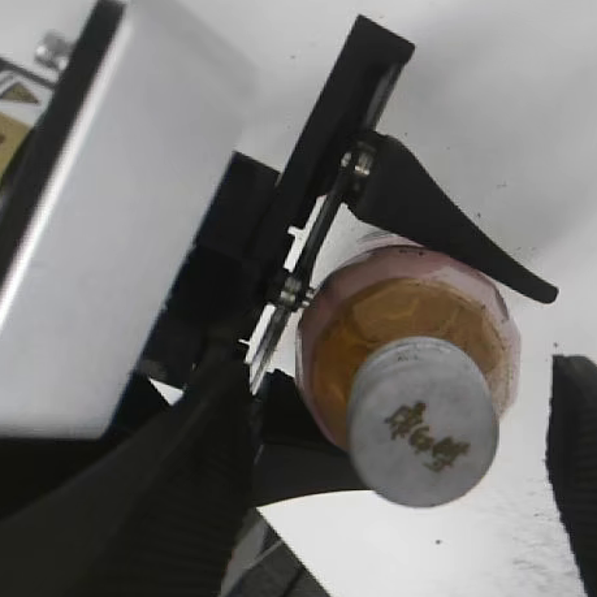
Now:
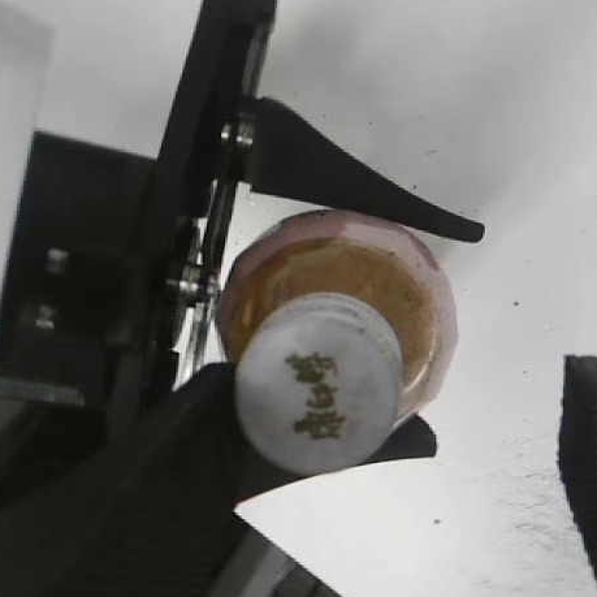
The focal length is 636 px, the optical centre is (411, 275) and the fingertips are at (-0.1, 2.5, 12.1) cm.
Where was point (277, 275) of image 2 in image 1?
[375, 304]
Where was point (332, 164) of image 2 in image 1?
[436, 209]
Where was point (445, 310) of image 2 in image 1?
[516, 367]
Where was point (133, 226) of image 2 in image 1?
[251, 231]
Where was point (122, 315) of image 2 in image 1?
[231, 314]
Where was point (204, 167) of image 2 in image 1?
[318, 187]
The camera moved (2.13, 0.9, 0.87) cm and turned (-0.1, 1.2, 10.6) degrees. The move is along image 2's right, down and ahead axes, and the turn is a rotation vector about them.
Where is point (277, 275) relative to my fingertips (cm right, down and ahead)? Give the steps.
Same point in image 1: (375, 304)
Lens distortion: small
Without the rotation = (375, 304) rotated by (0.1, -1.2, -10.6) degrees = (368, 310)
Disparity in x = 368 - 277 = 91 px
Pixels from centre = 368 - 411 = -43 px
Depth = (focal length * move right - pixels from centre * move ahead) / disparity = (636 * 2.13 - (-43) * 0.87) / 91 = (1354.68 - (-37.41)) / 91 = 1392.09 / 91 = 15.3 cm
Right of the camera = (x - centre x) * depth / focal length = (277 - 411) * 15.3 / 636 = -3.2 cm
Down from the camera = (y - centre y) * depth / focal length = (275 - 275) * 15.3 / 636 = 0.0 cm
Offset = (right, down, depth) - fingertips = (-3.2, 0.0, 15.3) - (-0.1, 2.5, 12.1) = (-3.1, -2.5, 3.2) cm
Between the fingers? no
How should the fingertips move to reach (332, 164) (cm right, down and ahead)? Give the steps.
Same point in image 1: (436, 209)
Lens distortion: small
Without the rotation = (436, 209) rotated by (0.1, -1.2, -10.6) degrees = (410, 206)
Disparity in x = 410 - 332 = 78 px
Pixels from centre = 410 - 411 = -1 px
Depth = (focal length * move right - pixels from centre * move ahead) / disparity = (636 * 2.13 - (-1) * 0.87) / 78 = (1354.68 - (-0.87)) / 78 = 1355.55 / 78 = 17.4 cm
Right of the camera = (x - centre x) * depth / focal length = (332 - 411) * 17.4 / 636 = -2.2 cm
Down from the camera = (y - centre y) * depth / focal length = (164 - 275) * 17.4 / 636 = -3.0 cm
Offset = (right, down, depth) - fingertips = (-2.2, -3.0, 17.4) - (-0.1, 2.5, 12.1) = (-2.1, -5.5, 5.3) cm
Between the fingers? no
